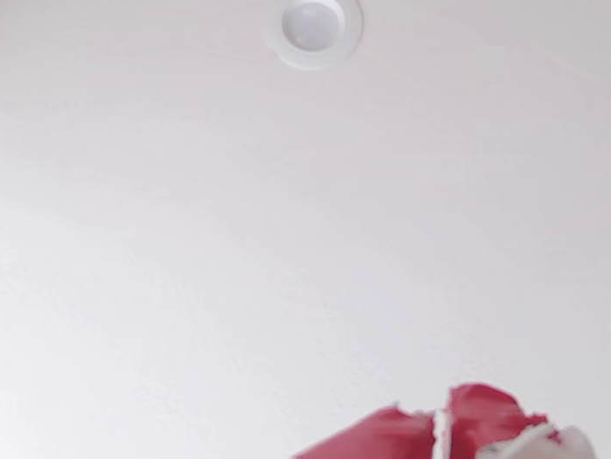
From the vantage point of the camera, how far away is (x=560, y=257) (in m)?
0.58

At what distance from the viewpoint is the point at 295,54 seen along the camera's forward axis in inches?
24.06

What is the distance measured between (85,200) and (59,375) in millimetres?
100

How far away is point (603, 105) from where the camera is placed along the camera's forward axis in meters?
0.60

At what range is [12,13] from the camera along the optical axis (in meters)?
0.63

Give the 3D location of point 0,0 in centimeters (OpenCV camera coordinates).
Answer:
(-19.0, -14.1, 62.8)

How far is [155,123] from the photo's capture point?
0.61 metres

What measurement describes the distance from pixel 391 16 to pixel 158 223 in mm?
180

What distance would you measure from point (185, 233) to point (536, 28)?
9.25 inches

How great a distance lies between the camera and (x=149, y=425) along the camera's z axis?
57.2 centimetres

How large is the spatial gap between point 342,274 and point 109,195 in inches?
5.46

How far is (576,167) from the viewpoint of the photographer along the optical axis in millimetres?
591

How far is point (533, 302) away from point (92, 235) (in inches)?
9.75

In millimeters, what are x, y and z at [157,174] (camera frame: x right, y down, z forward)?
(-83, -31, 600)

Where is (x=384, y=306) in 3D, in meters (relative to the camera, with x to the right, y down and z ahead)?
(0.042, 0.042, 0.580)

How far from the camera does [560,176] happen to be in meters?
0.59

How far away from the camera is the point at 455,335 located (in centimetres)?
57.5

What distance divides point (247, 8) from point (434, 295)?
0.652 feet
